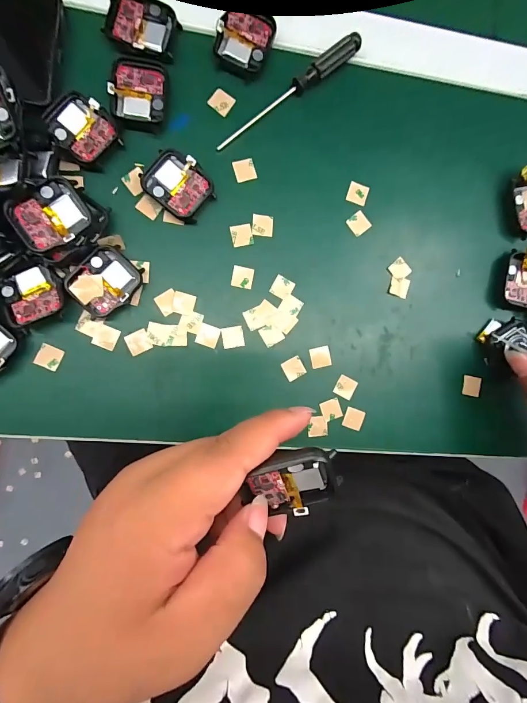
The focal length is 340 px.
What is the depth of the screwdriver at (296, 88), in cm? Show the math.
Opposite edges: (216, 147), (361, 38)
Real size across the view ≈ 13.2 cm
Apparent size = sqrt((361 - 216)^2 + (147 - 38)^2) = 181 px
Distance from the camera = focal length * real size / apparent size = 340 * 13.2 / 181 = 24.8 cm
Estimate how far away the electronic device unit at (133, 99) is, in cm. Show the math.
Opposite edges: (138, 60), (138, 130)
Real size across the view ≈ 4.8 cm
Apparent size = 130 - 60 = 70 px
Distance from the camera = focal length * real size / apparent size = 340 * 4.8 / 70 = 23.3 cm
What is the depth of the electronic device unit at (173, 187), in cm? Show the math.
Opposite edges: (160, 153), (214, 198)
Real size across the view ≈ 4.9 cm
Apparent size = sqrt((214 - 160)^2 + (198 - 153)^2) = 70 px
Distance from the camera = focal length * real size / apparent size = 340 * 4.9 / 70 = 23.8 cm
